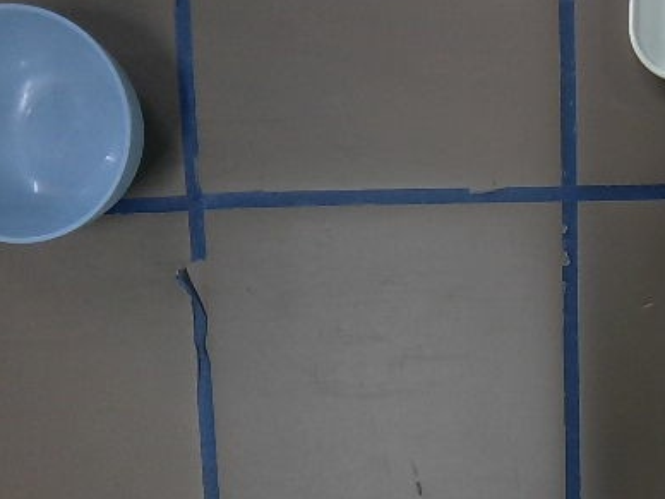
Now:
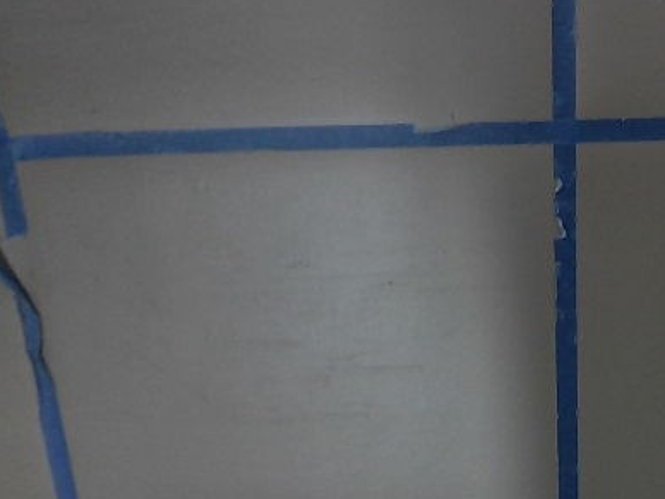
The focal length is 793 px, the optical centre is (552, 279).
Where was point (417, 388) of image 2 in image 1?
[465, 372]
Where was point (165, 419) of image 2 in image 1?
[286, 393]
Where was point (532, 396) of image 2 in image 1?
[546, 380]
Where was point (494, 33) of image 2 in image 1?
[524, 129]
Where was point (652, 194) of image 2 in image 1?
[628, 235]
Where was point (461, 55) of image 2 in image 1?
[502, 143]
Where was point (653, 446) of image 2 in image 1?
[633, 418]
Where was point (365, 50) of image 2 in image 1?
[440, 139]
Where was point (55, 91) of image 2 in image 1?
[237, 164]
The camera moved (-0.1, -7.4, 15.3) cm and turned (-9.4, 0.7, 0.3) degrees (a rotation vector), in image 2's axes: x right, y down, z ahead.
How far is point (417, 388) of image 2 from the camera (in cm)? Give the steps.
In image 1: (465, 372)
Lens distortion: small
Corrected for the turn = (465, 372) rotated by (9.4, -0.7, -0.3) degrees = (456, 242)
Disparity in y = 242 - 388 = -146 px
Pixels from centre = 242 - 279 = -37 px
Depth = (focal length × move down - pixels from centre × move ahead) / disparity = (793 × (-7.4) - (-37) × 15.3) / (-146) = (-5868.2 - (-566.1)) / (-146) = -5302.1 / (-146) = 36.3 cm
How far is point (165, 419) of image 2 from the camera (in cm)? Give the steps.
In image 1: (286, 393)
Lens distortion: small
Corrected for the turn = (286, 393) rotated by (9.4, -0.7, -0.3) degrees = (278, 264)
Disparity in y = 264 - 419 = -155 px
Pixels from centre = 264 - 279 = -15 px
Depth = (focal length × move down - pixels from centre × move ahead) / disparity = (793 × (-7.4) - (-15) × 15.3) / (-155) = (-5868.2 - (-229.5)) / (-155) = -5638.7 / (-155) = 36.4 cm
